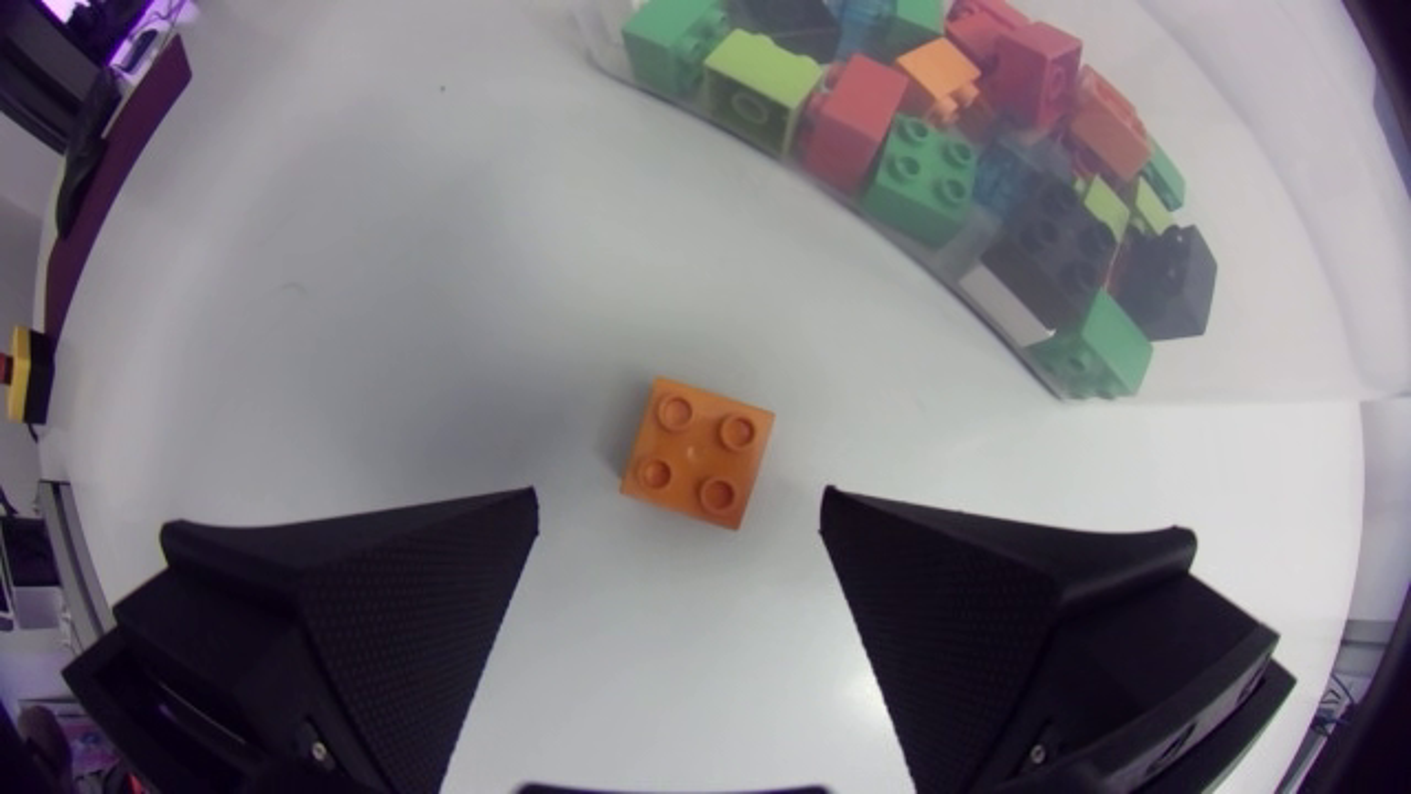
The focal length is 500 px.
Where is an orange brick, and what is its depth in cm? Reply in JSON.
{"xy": [695, 451], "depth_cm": 12.3}
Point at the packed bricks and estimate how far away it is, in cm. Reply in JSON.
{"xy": [995, 133], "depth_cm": 8.0}
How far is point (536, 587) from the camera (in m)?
0.135
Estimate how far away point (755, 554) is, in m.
0.136
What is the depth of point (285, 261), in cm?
15.9
